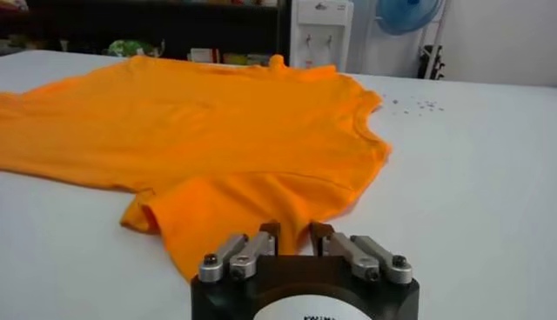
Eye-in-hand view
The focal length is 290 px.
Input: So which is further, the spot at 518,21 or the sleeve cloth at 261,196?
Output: spot at 518,21
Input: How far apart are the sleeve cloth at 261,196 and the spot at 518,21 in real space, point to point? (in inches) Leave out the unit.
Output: 81
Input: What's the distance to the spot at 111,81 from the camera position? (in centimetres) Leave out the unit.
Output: 52
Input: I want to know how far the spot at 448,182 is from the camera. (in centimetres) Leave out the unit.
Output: 29
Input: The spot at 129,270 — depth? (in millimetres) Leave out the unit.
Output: 192
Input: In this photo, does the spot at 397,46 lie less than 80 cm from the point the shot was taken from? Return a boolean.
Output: False
